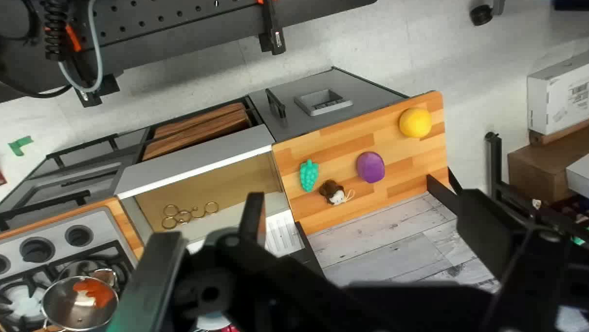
**what depth is the printed label @ column 579, row 93 at
[centimetres] No need to be exact.**
About 151 cm.

**what depth is the yellow ball @ column 415, row 123 at
[centimetres] No need to be exact.**
About 77 cm.

**what depth is the black clamp @ column 271, row 19 at
[centimetres] No need to be exact.**
About 52 cm.

**what depth is the hob @ column 60, row 248 at
[centimetres] No need to be exact.**
About 70 cm.

**what depth is the spot at pixel column 28, row 295 at
[centimetres] No need to be exact.**
About 72 cm.

**what depth is the spot at pixel column 586, row 51 at
[centimetres] No need to be exact.**
About 152 cm.

